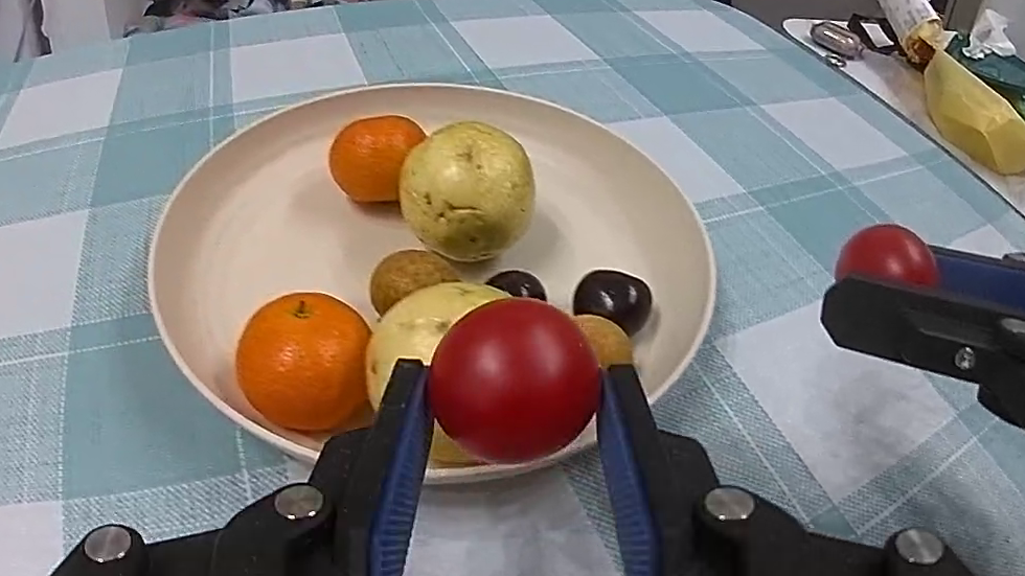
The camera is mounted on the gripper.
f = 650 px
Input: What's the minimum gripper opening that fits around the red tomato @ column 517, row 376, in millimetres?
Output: 31 millimetres
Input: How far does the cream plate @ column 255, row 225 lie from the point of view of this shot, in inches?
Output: 9.4 inches
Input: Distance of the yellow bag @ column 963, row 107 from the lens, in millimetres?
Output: 539 millimetres
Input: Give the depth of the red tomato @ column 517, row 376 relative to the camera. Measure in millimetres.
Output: 107 millimetres
